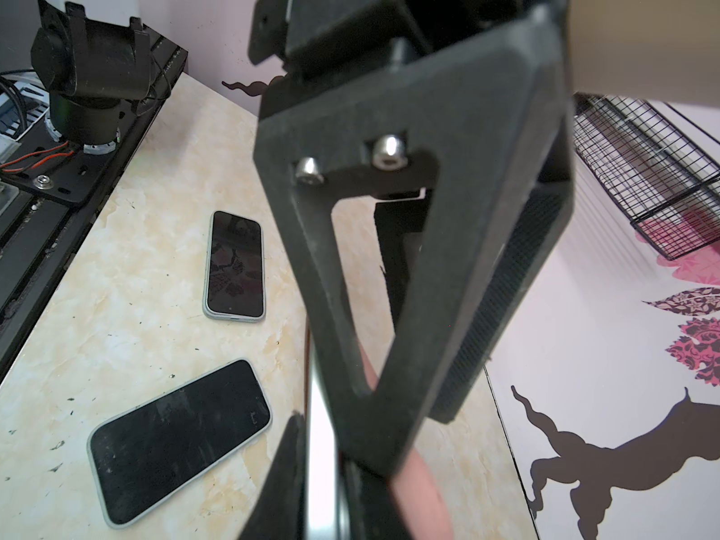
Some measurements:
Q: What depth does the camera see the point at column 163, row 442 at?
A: Estimated at 24.9 centimeters.
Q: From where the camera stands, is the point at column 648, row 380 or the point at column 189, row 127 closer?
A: The point at column 189, row 127 sits closer.
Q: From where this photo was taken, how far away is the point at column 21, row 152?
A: 26.9 centimeters from the camera.
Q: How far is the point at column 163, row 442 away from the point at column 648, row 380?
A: About 67.2 centimeters apart.
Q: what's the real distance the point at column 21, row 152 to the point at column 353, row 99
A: approx 41.5 centimeters
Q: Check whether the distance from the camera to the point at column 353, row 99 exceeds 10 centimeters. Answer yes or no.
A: no
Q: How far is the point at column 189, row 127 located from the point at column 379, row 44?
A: Looks like 51.1 centimeters.
